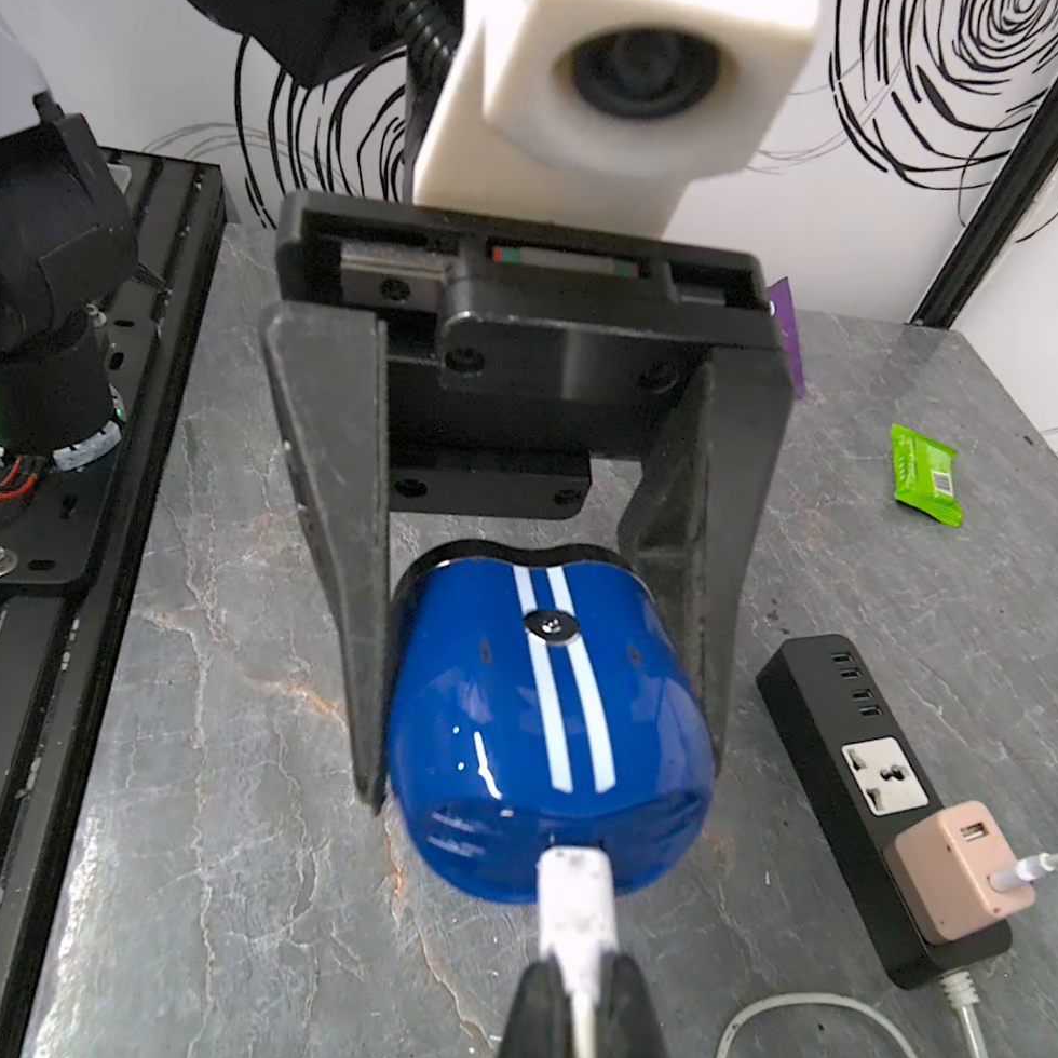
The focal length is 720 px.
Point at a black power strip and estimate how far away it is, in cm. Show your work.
Location: (825, 700)
Edge pixels: (824, 833), (928, 780)
Apparent size = √((928 - 824)² + (833 - 780)²) = 117 px
Actual size ≈ 5.7 cm
Depth = focal length · actual size / apparent size = 720 · 5.7 / 117 = 35.1 cm
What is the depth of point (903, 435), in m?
0.580
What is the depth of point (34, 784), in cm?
28.9
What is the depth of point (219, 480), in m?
0.404
